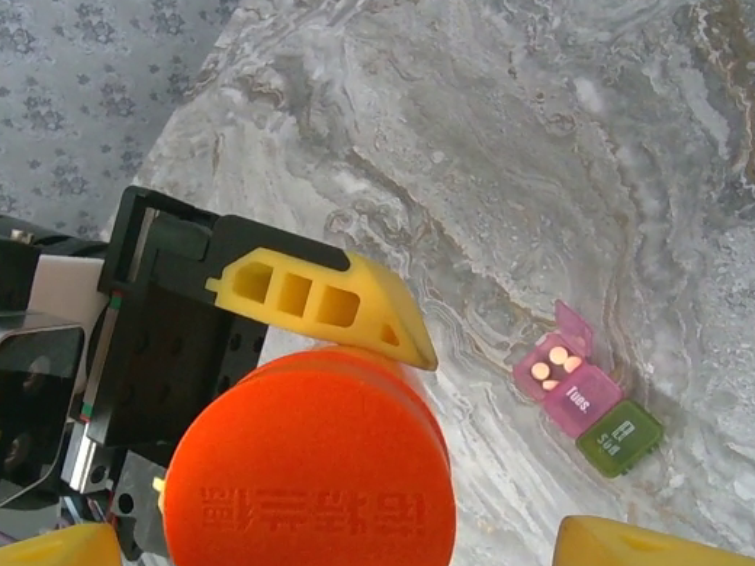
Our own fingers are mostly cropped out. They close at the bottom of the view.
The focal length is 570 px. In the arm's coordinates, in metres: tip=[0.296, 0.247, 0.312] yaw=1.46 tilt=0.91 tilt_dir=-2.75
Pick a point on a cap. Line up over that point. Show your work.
Cap: at (309, 521)
Going straight down, the gripper lands at: (338, 547)
Error right in the picture ≈ -0.001 m
Error up in the picture ≈ 0.004 m
Picture right, in the arm's axes = (cos(yaw), sin(yaw)) = (cos(1.46), sin(1.46)) = (0.111, 0.994)
Picture up, in the arm's axes = (-sin(yaw), cos(yaw)) = (-0.994, 0.111)
Move = error right × picture right + error up × picture up = -0.001 × (0.111, 0.994) + 0.004 × (-0.994, 0.111) = (-0.004, -0.001) m
Goal = tip + move = (0.296, 0.247) + (-0.004, -0.001) = (0.292, 0.246) m
Distance to move = √((-0.004)² + (-0.001)²) = 0.004 m
Lined up to begin with (within 0.02 m)? 0.004 < 0.02, so yes
